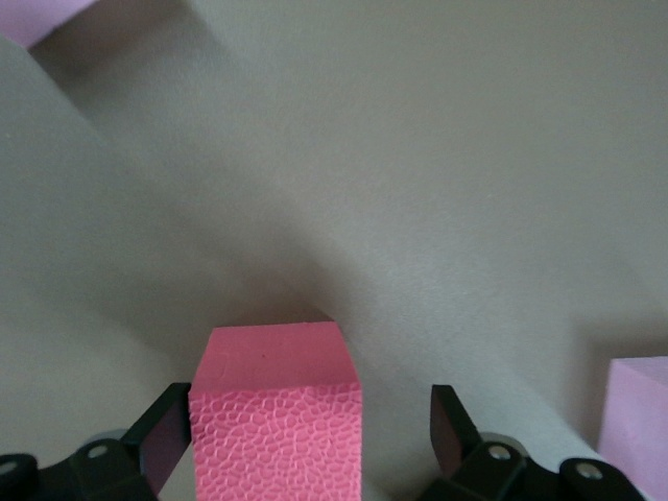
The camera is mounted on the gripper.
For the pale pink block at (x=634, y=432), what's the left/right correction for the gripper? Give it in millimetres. Right by 173 millimeters
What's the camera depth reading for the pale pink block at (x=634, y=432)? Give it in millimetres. Approx. 220 millimeters
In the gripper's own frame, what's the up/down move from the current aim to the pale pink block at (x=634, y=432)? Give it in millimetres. Down by 40 millimeters
